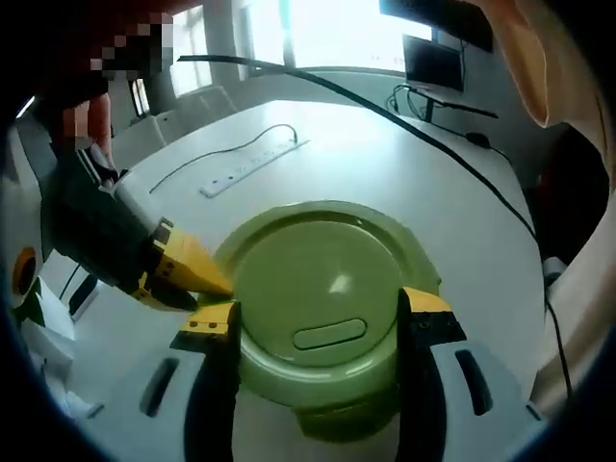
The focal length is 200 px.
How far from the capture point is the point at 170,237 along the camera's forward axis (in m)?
0.09

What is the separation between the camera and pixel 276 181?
1.162 ft

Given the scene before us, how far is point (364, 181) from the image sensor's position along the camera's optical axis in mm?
339

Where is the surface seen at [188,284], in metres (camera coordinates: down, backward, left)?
(0.038, -0.099, 0.073)

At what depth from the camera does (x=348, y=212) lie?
0.570 feet

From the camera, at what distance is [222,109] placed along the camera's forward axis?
3.782 feet

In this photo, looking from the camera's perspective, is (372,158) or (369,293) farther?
(372,158)

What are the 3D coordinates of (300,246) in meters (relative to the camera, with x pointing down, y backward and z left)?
(0.020, -0.156, 0.010)

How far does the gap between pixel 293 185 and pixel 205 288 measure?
0.843ft

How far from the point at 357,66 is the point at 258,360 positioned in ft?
4.92

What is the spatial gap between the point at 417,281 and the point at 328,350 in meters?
0.07

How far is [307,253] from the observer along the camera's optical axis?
15.1cm

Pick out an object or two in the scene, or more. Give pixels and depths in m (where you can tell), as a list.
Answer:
- green container (332,409)
- shut lid (313,298): 0.123 m

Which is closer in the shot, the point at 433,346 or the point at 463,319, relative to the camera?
the point at 433,346

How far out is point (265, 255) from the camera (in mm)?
151

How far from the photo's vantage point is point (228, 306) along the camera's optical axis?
0.315ft

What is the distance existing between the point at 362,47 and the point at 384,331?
147.6 centimetres
